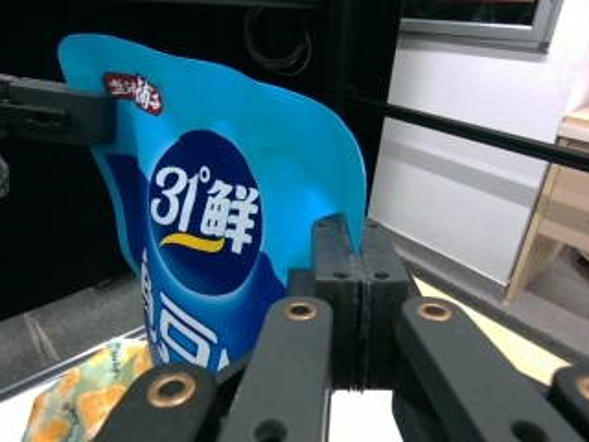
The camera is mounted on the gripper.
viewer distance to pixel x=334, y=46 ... 141 cm
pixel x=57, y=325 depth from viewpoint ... 135 cm
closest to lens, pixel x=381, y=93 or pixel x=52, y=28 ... pixel x=52, y=28
